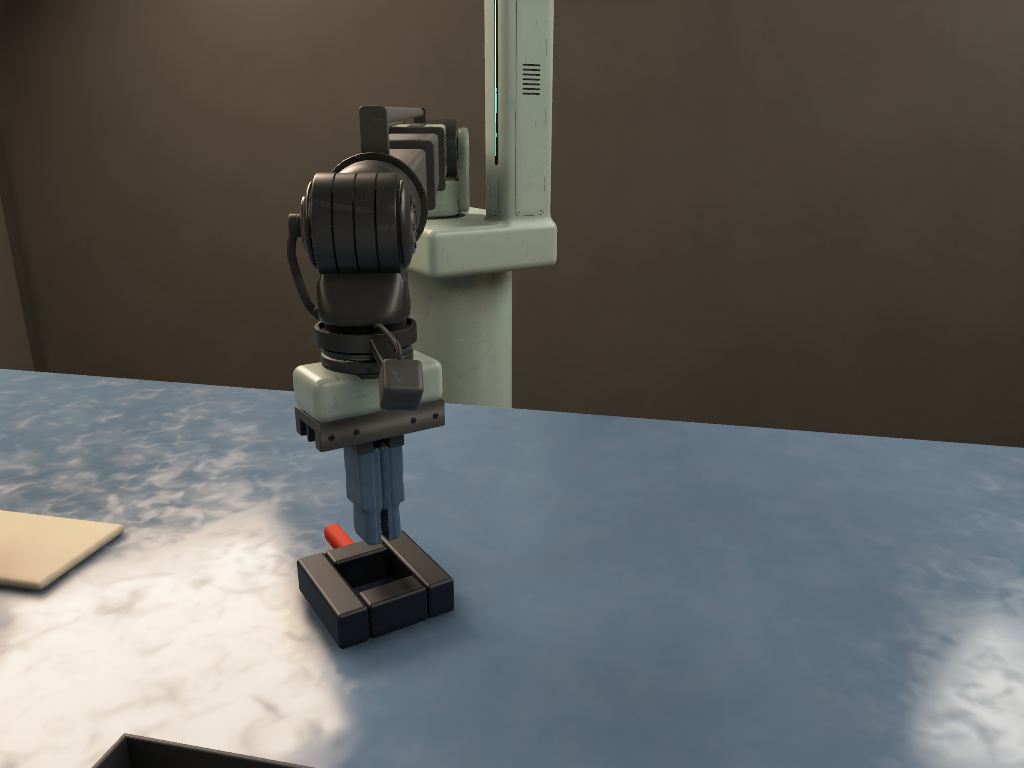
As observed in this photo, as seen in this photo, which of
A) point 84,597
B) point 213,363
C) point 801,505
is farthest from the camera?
point 213,363

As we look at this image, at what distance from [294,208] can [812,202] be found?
1802mm

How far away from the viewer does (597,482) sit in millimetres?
799

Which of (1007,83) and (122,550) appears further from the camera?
(1007,83)

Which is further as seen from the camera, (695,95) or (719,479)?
(695,95)

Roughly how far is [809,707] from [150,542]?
1.762 ft

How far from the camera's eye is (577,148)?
103.17 inches

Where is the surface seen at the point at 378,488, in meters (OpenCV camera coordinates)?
(-0.096, 0.075, 0.568)

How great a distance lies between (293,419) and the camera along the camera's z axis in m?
0.968

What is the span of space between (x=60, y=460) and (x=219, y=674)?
1.492ft

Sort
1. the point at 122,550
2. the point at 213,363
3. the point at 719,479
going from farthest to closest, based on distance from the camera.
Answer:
1. the point at 213,363
2. the point at 719,479
3. the point at 122,550

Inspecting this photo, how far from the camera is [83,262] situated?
124.69 inches

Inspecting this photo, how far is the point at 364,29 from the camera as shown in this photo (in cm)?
265.2

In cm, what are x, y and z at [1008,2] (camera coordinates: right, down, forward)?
(141.3, -108.6, 224.4)

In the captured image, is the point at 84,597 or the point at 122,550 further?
the point at 122,550

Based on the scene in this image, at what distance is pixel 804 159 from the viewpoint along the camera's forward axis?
2.482m

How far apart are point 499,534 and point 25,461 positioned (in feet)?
1.753

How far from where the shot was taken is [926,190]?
95.84 inches

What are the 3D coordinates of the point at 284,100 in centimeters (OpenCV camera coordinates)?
(-80.4, -100.2, 278.6)

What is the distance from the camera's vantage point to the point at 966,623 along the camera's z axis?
57.3 centimetres

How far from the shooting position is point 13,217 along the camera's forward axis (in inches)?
124.95

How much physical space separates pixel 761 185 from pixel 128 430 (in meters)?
2.148

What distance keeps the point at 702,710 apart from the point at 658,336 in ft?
7.642
